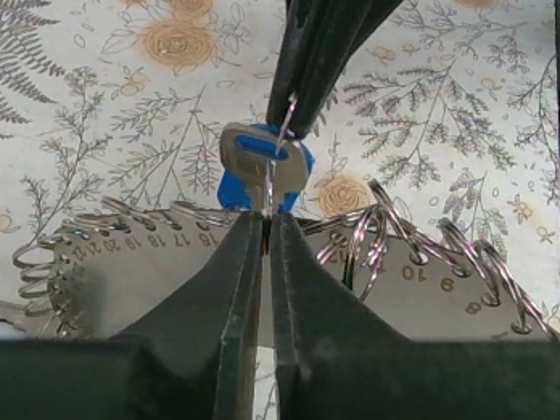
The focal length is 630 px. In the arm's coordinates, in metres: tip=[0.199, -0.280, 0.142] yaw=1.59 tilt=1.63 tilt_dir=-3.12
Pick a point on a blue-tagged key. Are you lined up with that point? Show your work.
Blue-tagged key: at (245, 145)
Going straight down, the gripper lands at: (225, 416)
Offset right in the image ~ -0.006 m (as if seen from straight overhead; perspective puts the point's pixel right of the landing spot)
Offset up in the image ~ 0.016 m
Image right, in the arm's axes = (cos(yaw), sin(yaw)) = (cos(1.59), sin(1.59)) = (-0.019, 1.000)
Image up, in the arm's axes = (-sin(yaw), cos(yaw)) = (-1.000, -0.019)
Move = offset right * image right + offset up * image up = -0.006 * (-0.019, 1.000) + 0.016 * (-1.000, -0.019) = (-0.016, -0.006) m
New position = tip + move = (0.199, -0.280) + (-0.016, -0.006) = (0.183, -0.286) m
Distance to move = sqrt((-0.016)**2 + (-0.006)**2) = 0.017 m
Lined up (within 0.02 m)? 0.017 < 0.02, so yes
